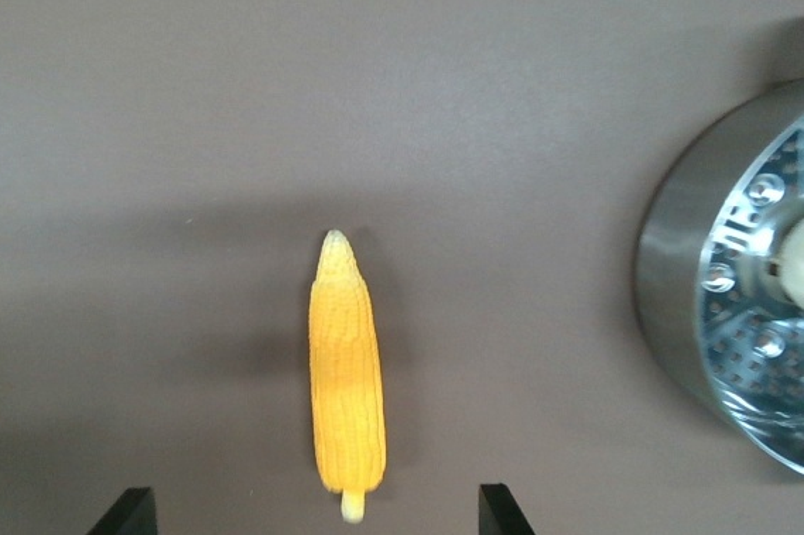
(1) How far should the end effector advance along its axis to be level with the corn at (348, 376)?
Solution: About 187mm.
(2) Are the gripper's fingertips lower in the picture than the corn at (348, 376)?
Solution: Yes.
